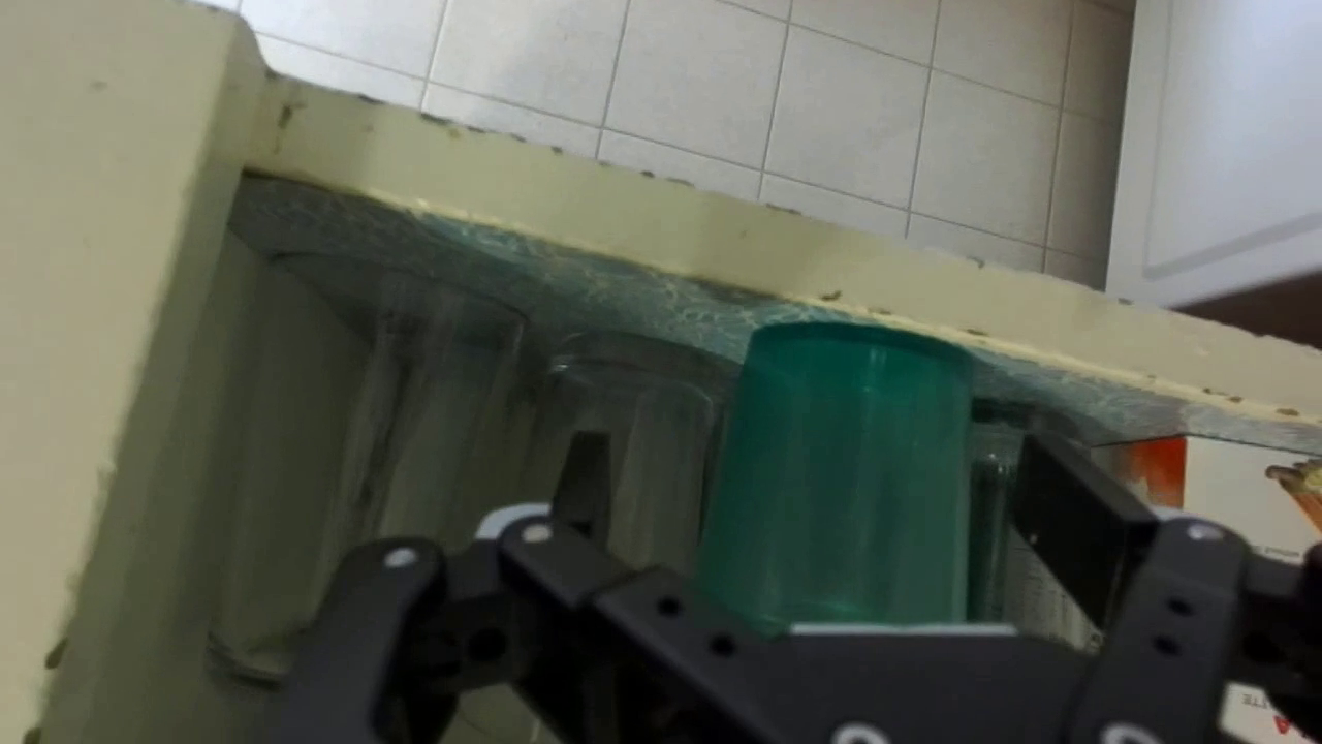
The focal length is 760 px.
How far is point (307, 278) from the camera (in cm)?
26.4
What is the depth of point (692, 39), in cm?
50.7
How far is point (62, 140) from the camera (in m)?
0.130
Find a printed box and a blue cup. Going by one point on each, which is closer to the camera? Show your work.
Printed box: pixel (1256, 497), depth ≈ 25.5 cm
Blue cup: pixel (850, 475), depth ≈ 19.4 cm
Depths: 19.4 < 25.5
Closer to the camera: blue cup
